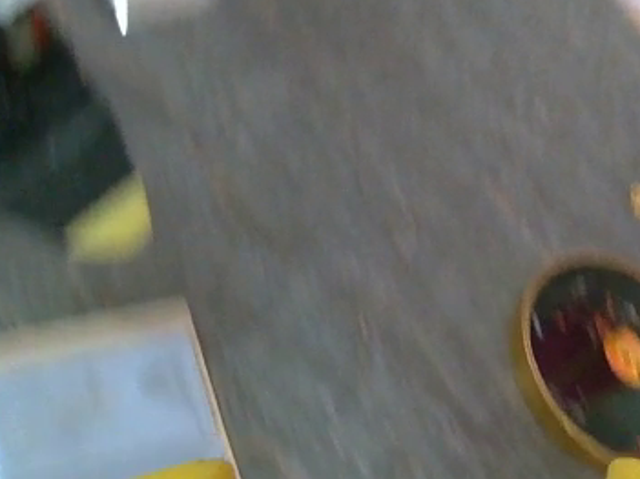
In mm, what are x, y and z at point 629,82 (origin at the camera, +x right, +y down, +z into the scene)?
(305, -155, 665)

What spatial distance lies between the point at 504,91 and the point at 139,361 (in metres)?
0.380

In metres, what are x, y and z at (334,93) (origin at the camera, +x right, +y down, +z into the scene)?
(0.012, -0.107, 0.526)

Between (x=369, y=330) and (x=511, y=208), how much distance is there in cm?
16.4

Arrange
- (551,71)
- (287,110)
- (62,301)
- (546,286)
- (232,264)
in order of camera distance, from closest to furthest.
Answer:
(62,301)
(232,264)
(546,286)
(287,110)
(551,71)

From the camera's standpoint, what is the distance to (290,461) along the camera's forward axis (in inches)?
14.45

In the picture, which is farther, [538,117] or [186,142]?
[538,117]

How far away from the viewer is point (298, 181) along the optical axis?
470 mm

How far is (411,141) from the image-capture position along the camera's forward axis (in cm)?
52.3

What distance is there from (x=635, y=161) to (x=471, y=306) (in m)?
0.255

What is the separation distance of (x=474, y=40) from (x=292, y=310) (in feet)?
1.100

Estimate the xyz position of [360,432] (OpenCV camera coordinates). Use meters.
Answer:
(0.022, 0.104, 0.386)

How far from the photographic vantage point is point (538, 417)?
1.370 ft

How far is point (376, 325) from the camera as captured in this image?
0.427 metres

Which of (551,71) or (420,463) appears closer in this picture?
(420,463)

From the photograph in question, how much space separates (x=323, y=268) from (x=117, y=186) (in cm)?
18.3

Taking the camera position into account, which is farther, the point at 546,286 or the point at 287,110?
the point at 287,110

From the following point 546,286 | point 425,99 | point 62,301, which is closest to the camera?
point 62,301

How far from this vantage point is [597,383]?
42.4 cm

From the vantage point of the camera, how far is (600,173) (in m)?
0.571

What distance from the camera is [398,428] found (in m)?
0.393

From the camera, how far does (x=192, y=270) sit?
412 millimetres

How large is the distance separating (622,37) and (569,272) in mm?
370
